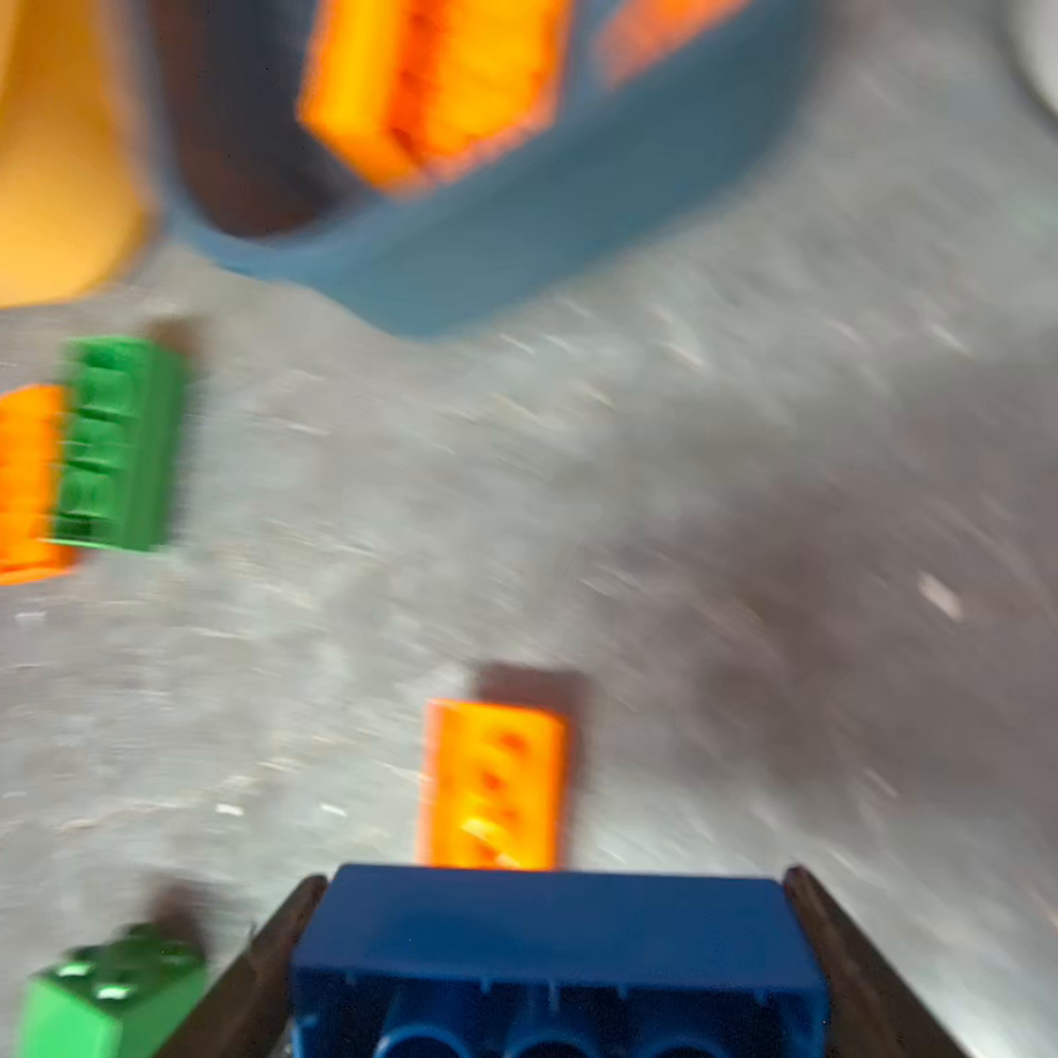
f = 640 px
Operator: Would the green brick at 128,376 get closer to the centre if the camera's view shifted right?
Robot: no
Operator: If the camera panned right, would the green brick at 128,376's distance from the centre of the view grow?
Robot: yes
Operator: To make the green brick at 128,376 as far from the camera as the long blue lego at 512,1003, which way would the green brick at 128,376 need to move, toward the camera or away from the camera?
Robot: toward the camera
